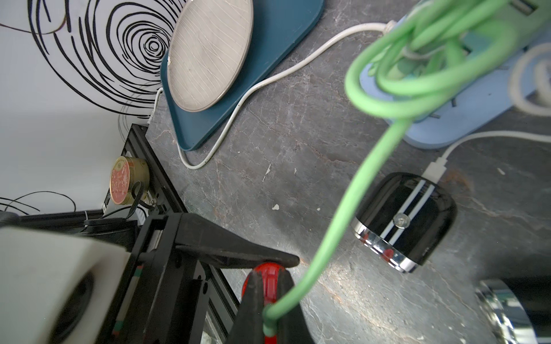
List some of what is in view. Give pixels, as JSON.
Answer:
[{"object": "green cable", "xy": [343, 214]}]

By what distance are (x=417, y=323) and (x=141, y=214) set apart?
0.458 metres

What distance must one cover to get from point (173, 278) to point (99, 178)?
0.571 meters

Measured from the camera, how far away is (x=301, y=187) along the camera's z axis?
0.229 m

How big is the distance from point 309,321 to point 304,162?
0.547ft

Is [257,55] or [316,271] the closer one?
[316,271]

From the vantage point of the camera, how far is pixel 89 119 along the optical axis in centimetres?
43.0

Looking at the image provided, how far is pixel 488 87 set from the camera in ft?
0.425

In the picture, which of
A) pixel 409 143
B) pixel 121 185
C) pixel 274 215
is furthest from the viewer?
pixel 121 185

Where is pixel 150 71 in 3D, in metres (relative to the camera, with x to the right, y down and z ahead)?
(-0.278, -0.217, 0.451)

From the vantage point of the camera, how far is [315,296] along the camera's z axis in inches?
8.36

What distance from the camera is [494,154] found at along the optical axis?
0.480 feet

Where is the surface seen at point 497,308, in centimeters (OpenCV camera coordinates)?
(14.5, 8.1, 12.2)

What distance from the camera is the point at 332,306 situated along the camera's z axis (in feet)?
0.665

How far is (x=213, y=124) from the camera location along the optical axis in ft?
0.982

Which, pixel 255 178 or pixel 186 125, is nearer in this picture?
pixel 255 178

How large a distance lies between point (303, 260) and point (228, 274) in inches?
5.01

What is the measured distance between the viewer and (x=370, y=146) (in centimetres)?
19.2
